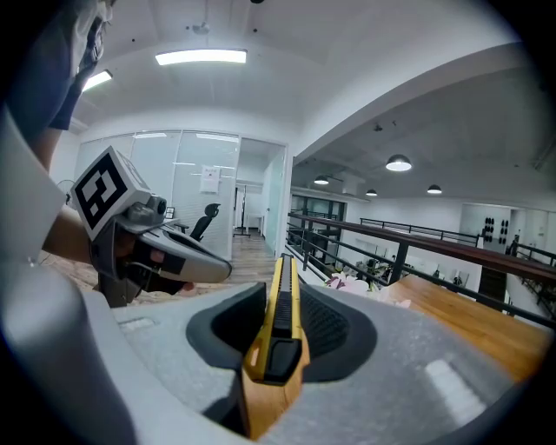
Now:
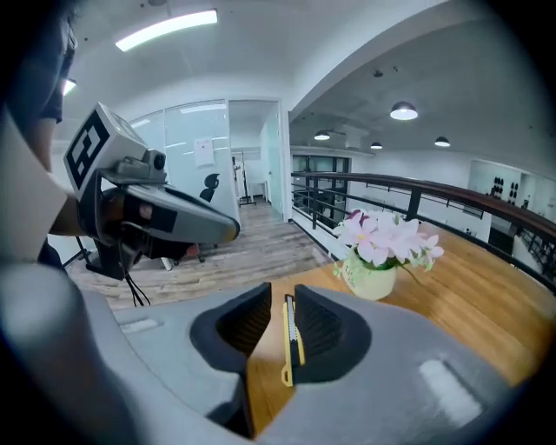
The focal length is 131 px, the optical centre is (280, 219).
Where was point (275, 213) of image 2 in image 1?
[268, 249]
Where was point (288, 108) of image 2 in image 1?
[294, 153]
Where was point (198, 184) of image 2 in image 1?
[198, 210]
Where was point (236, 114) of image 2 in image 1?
[246, 149]
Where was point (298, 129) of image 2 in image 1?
[300, 172]
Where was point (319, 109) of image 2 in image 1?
[321, 156]
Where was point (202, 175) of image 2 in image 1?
[204, 201]
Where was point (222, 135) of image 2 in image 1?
[231, 165]
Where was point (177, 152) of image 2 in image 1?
[185, 171]
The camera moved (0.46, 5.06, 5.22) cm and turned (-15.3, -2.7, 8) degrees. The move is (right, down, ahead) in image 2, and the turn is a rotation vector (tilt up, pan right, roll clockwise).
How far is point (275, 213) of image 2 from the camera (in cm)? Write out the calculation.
Match in image 1: (268, 249)
Lens distortion: small
Without the rotation = (268, 249) rotated by (15.3, 2.7, -8) degrees = (276, 214)
Disparity in x = 276 − 275 = 1 px, too small to triangulate
Estimated depth ≈ 337.9 cm
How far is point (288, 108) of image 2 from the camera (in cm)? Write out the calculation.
Match in image 1: (294, 153)
Lens distortion: too large to triangulate
Estimated depth ≈ 201.2 cm
